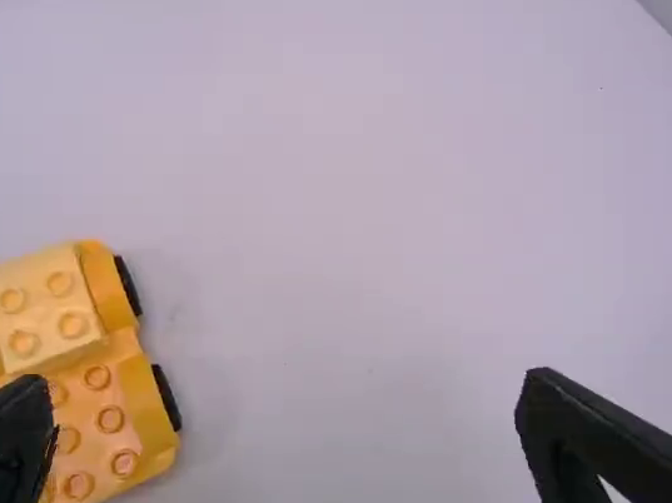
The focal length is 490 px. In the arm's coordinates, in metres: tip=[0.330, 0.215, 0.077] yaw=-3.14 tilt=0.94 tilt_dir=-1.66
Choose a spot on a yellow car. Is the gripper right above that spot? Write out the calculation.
Yellow car: pixel (53, 313)
Going straight down, the gripper lands at: (251, 438)
Gap right in the picture ≈ -0.072 m
Gap up in the picture ≈ 0.036 m
Picture right, in the arm's axes = (cos(yaw), sin(yaw)) = (cos(-3.14), sin(-3.14)) = (-1.000, -0.002)
Picture up, in the arm's axes = (-sin(yaw), cos(yaw)) = (0.002, -1.000)
Move = gap right × picture right + gap up × picture up = -0.072 × (-1.000, -0.002) + 0.036 × (0.002, -1.000) = (0.072, -0.036) m
Goal = tip + move = (0.330, 0.215) + (0.072, -0.036) = (0.402, 0.179) m
Length of the move = √(0.072² + (-0.036)²) = 0.080 m
Lined up (within 0.02 m)? 0.080 ≥ 0.02, so no
